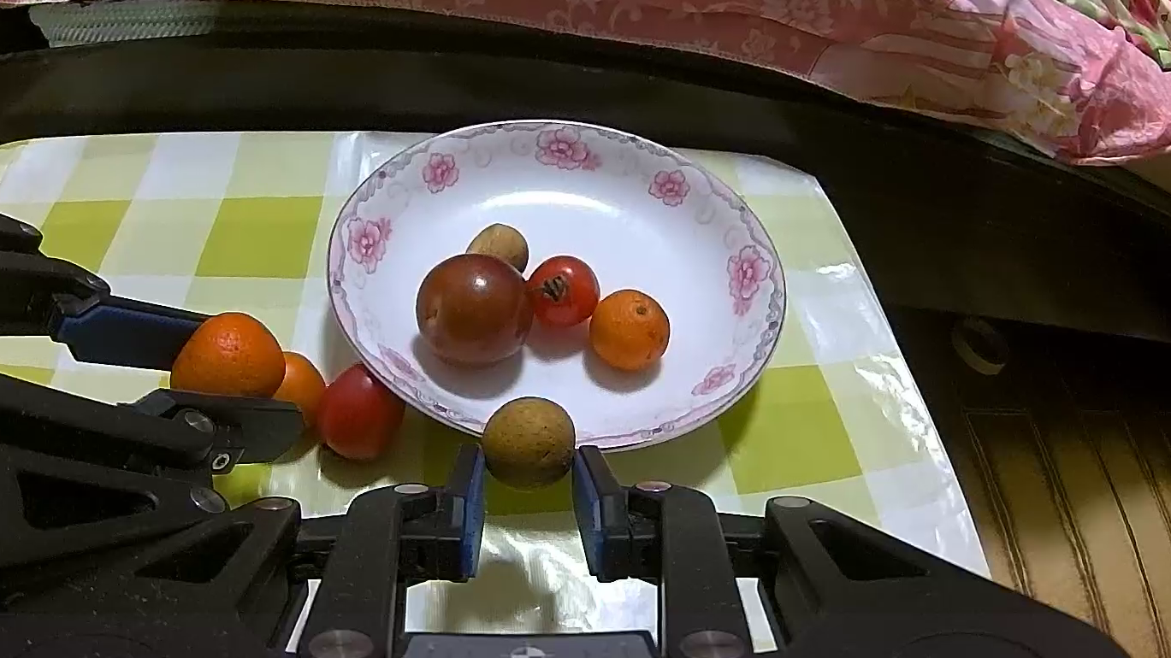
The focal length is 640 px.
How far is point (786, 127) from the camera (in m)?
0.341
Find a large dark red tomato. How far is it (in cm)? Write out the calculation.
Location: (473, 308)
Opposite edges: (418, 325), (526, 294)
Span in the image = √((526 - 418)² + (325 - 294)²) = 112 px
Actual span ≈ 4.0 cm
Depth = focal length · actual span / span in the image = 640 · 4.0 / 112 = 22.9 cm
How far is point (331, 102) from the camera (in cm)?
33.5
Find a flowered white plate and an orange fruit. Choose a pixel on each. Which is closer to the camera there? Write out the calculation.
Flowered white plate: at (615, 200), depth ≈ 30.5 cm
Orange fruit: at (629, 326), depth ≈ 23.1 cm
Compare the depths: 23.1 < 30.5
Answer: orange fruit
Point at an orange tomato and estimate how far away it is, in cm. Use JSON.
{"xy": [302, 384], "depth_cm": 20.6}
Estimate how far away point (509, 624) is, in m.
0.180
